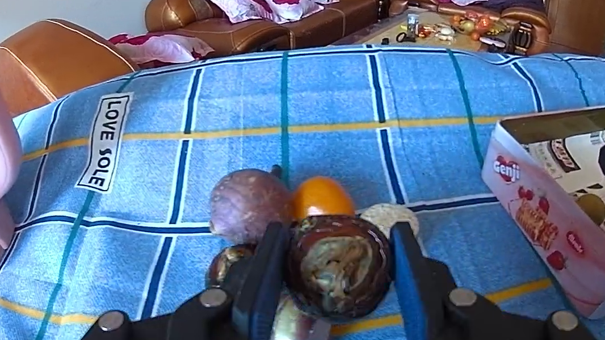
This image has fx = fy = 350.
If you walked around to the far side and faced the camera, would the purple fruit at (248,203) be on your left or right relative to the dark brown mottled fruit at (339,267)? Answer: right
With fake shallow focus locked on the nearest part of the scene, which of the purple fruit at (248,203) or the dark brown mottled fruit at (339,267) would look softer? Answer: the purple fruit
Towing the dark brown mottled fruit at (339,267) and the purple fruit at (248,203) away from the lens together, is the dark brown mottled fruit at (339,267) the trailing one? Answer: yes
Should a gripper that must stay clear of the dark brown mottled fruit at (339,267) avoid moving right from the purple fruit at (248,203), as seen by the camera? Answer: yes
